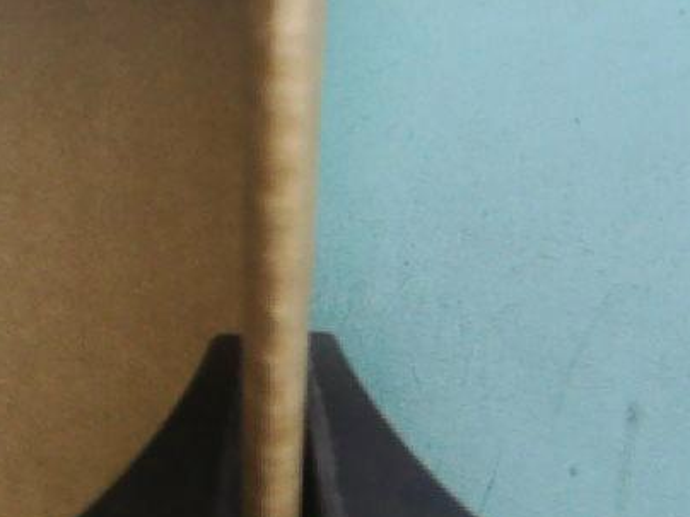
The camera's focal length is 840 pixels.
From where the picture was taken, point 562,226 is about 43.2 cm away.
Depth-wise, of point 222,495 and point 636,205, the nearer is point 222,495.
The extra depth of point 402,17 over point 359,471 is 38.2 cm.
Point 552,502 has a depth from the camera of 39.5 cm.
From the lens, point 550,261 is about 42.6 cm away.
